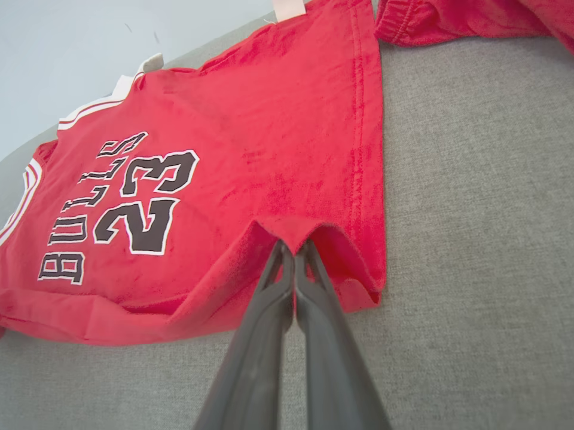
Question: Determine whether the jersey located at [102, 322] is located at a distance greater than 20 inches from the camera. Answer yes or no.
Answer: no

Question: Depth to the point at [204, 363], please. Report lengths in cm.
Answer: 15.6 centimeters

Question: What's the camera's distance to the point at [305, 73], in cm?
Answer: 23.2 centimeters

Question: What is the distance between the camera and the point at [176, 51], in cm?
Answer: 55.9 centimeters

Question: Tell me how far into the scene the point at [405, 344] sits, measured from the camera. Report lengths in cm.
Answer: 11.6 centimeters

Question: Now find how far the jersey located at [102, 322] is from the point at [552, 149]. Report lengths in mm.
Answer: 264 millimeters

